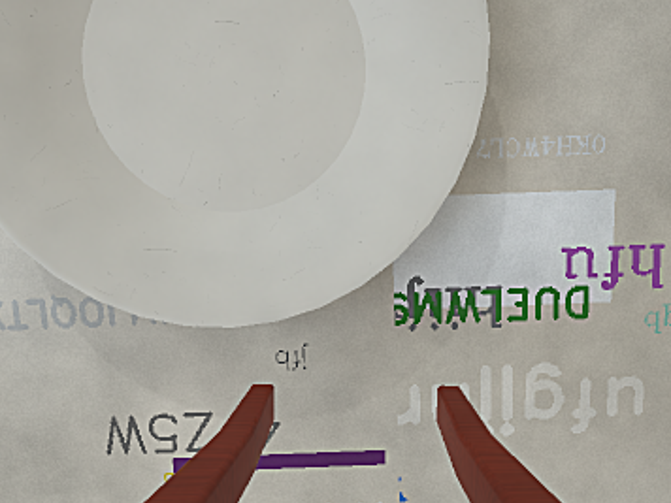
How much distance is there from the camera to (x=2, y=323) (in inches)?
7.21

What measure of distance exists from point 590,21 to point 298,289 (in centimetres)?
14.3

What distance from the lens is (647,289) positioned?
0.557 feet

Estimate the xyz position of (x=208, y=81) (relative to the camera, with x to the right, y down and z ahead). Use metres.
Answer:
(-0.045, -0.061, 0.165)

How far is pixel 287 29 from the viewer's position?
6.36 inches

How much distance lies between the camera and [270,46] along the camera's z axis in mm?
163

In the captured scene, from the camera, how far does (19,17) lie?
15.8cm

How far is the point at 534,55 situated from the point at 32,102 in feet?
0.584

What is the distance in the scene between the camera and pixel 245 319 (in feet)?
0.505

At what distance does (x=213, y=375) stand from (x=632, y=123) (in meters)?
0.188

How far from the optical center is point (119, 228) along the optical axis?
16.4 centimetres

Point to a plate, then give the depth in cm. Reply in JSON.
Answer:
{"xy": [206, 87], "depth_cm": 16.5}

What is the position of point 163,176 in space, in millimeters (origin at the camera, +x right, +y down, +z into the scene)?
(-63, -28, 170)

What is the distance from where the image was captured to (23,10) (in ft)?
0.518
